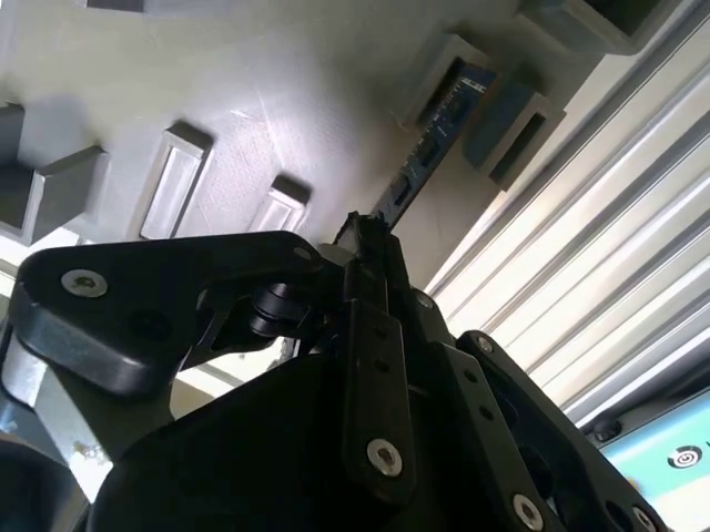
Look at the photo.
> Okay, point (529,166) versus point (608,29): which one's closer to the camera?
Point (608,29).
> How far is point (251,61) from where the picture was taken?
171 mm.
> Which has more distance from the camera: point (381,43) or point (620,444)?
Point (620,444).
